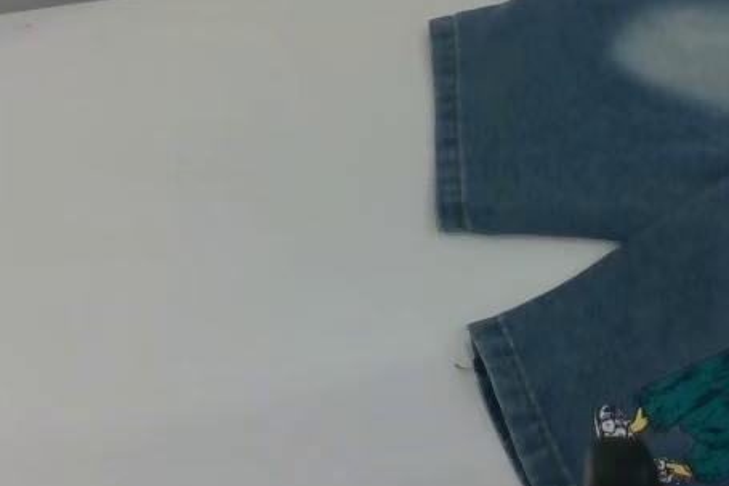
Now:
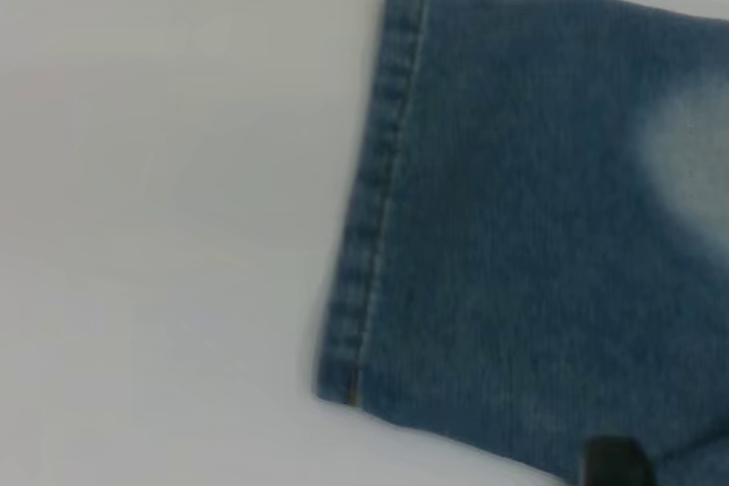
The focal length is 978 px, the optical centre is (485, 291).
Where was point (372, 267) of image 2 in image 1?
[457, 156]
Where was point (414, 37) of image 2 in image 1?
[452, 39]
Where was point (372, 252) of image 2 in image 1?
[456, 150]
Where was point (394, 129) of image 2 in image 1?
[453, 87]
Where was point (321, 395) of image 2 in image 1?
[442, 227]
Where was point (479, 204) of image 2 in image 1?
[516, 107]
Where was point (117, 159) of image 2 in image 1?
[287, 141]
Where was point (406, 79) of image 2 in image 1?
[453, 61]
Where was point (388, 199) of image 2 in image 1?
[457, 120]
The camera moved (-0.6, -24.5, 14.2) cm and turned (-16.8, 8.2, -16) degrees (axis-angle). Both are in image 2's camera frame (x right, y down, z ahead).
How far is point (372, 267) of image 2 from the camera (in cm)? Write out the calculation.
Same point in image 1: (457, 156)
Lens distortion: small
With the camera's turn undone = (457, 156) rotated by (16.8, -8.2, 16) degrees = (393, -182)
Shift in y = -182 - 267 = -449 px
Pixels from centre = -182 - 291 = -473 px
Depth = (focal length * move down - pixels from centre * move ahead) / shift = (978 * (-24.5) - (-473) * 14.2) / (-449) = (-23961 - (-6716.6)) / (-449) = -17244.4 / (-449) = 38.4 cm
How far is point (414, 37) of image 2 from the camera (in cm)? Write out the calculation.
Same point in image 1: (452, 39)
Lens distortion: small
With the camera's turn undone = (452, 39) rotated by (16.8, -8.2, 16) degrees = (423, -324)
Shift in y = -324 - 37 = -361 px
Pixels from centre = -324 - 291 = -615 px
Depth = (focal length * move down - pixels from centre * move ahead) / shift = (978 * (-24.5) - (-615) * 14.2) / (-361) = (-23961 - (-8733)) / (-361) = -15228 / (-361) = 42.2 cm
